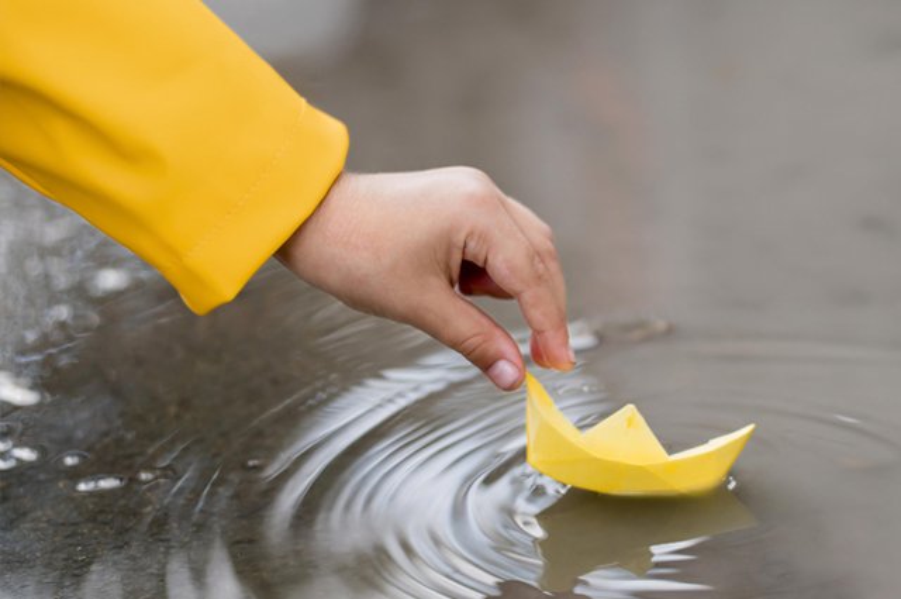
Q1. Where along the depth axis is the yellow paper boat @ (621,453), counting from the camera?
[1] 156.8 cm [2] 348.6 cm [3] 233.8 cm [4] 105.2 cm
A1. [4]

